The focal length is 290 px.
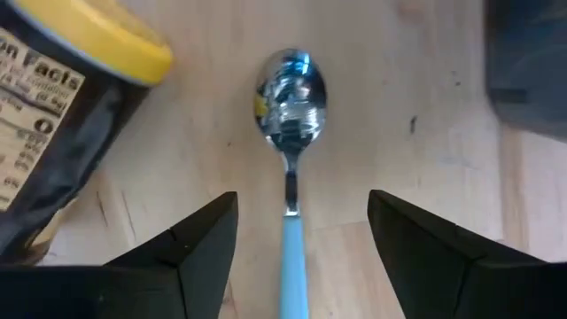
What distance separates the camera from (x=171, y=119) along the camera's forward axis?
0.13m

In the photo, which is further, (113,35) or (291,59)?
(291,59)

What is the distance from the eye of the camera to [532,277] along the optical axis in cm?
4.5

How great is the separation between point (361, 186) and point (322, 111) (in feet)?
0.13

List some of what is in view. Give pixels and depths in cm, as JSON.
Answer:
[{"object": "blue-handled spoon", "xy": [291, 133], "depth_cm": 11.0}]

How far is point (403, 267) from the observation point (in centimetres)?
8.2

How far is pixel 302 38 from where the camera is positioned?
120mm

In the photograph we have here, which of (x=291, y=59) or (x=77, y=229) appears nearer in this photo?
(x=291, y=59)

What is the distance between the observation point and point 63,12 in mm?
77

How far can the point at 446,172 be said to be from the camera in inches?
5.04

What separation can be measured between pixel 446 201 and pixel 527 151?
0.04 metres

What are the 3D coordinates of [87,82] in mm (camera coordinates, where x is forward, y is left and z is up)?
(85, 58, 22)

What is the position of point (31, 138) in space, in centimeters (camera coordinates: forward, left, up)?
(8.8, 7.7, 0.6)

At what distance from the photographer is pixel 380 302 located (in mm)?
142

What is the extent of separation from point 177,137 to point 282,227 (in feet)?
0.21

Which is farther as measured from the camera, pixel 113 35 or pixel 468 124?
pixel 468 124

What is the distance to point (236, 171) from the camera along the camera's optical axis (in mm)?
132
